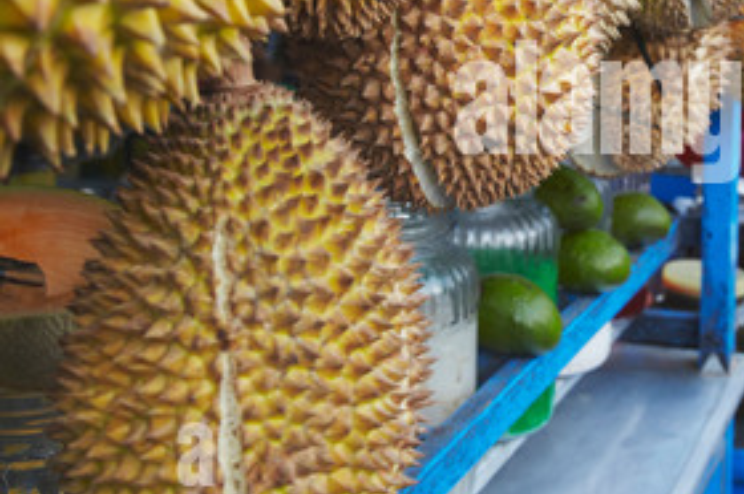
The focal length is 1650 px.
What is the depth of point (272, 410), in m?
1.030
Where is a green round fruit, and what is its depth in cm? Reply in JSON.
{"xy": [516, 317], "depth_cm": 145.4}
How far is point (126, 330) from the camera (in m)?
1.028
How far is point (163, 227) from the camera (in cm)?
104.6
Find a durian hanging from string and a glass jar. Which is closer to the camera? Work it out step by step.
Durian hanging from string: at (245, 325), depth ≈ 103.1 cm
Glass jar: at (522, 256), depth ≈ 161.4 cm
Comparison: 103.1 < 161.4
Closer: durian hanging from string
